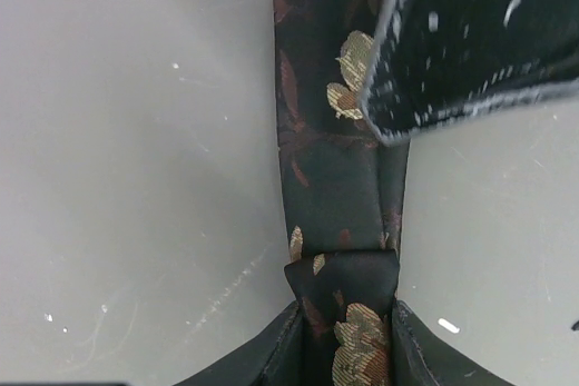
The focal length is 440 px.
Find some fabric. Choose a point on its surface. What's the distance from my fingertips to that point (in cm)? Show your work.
Where the fingertips would meet: at (348, 310), depth: about 14.9 cm
Fabric: at (343, 180), depth: about 13.1 cm
Forward = object depth - fingertip depth = 13.1 - 14.9 = -1.8 cm
Right of the fingertips: about -0.1 cm
Down from the fingertips: about -4.1 cm
Total distance = sqrt(forward^2 + right^2 + down^2) = sqrt((-1.8)^2 + (-0.1)^2 + (-4.1)^2) = 4.5 cm
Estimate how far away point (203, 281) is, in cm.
15.1
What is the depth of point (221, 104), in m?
0.135
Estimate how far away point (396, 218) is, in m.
0.136
